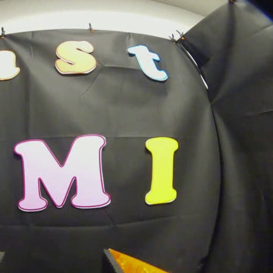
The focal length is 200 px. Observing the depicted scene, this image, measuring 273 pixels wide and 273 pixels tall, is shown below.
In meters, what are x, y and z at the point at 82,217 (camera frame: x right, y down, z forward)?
(-0.188, 0.345, 0.663)

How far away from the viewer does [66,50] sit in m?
0.858

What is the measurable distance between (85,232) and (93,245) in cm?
7.5

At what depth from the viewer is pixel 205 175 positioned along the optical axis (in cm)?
94.7

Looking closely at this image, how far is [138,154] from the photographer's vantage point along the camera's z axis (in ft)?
2.699

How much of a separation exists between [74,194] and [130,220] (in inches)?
10.19

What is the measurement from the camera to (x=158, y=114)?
0.926 meters

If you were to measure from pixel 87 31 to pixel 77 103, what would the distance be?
0.547 m

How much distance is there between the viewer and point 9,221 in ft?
1.803

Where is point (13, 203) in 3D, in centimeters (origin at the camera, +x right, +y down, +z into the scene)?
(-43.5, 27.6, 57.7)

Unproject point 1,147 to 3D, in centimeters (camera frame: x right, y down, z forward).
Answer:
(-49.5, 3.3, 62.0)

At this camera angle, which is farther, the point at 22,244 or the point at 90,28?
the point at 90,28

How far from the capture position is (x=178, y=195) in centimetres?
85.4

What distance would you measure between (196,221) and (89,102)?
2.579ft

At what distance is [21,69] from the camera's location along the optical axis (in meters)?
0.743

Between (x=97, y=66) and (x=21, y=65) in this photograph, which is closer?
(x=21, y=65)

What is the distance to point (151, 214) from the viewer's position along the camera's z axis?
0.779m

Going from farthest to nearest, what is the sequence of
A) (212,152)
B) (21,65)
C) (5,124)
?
(212,152) → (21,65) → (5,124)

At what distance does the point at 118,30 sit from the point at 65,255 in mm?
1335

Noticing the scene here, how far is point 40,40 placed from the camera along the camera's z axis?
82.5 centimetres

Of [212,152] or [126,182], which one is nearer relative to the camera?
[126,182]

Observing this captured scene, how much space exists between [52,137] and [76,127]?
0.343 ft

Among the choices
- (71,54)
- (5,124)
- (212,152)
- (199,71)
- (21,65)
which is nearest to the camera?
(5,124)
